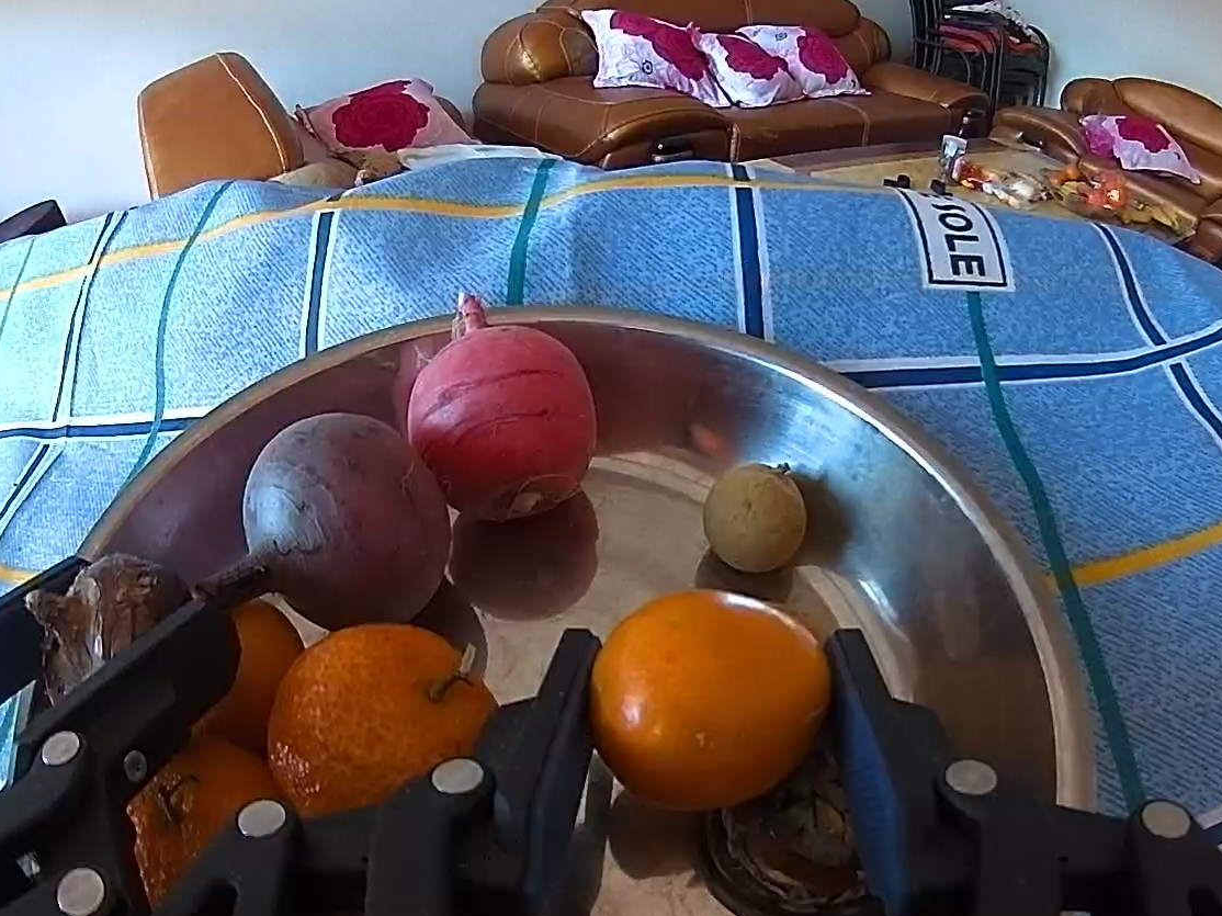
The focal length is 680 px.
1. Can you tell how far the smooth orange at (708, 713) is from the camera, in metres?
0.092 metres.
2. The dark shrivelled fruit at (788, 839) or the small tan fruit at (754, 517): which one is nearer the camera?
The dark shrivelled fruit.
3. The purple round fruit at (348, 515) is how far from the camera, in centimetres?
12.5 centimetres.
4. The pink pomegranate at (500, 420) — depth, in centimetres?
15.6 centimetres.
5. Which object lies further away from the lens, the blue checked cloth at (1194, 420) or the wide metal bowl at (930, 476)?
The blue checked cloth.
